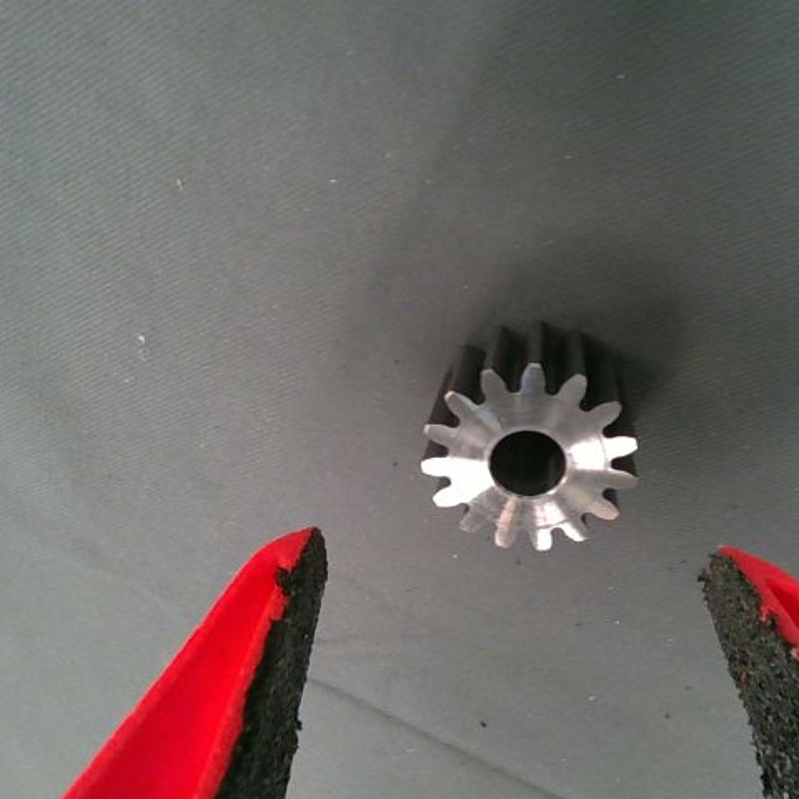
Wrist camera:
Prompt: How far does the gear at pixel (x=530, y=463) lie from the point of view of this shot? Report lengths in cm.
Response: About 13.0 cm from the camera.

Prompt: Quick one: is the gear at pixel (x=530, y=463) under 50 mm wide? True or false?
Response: True

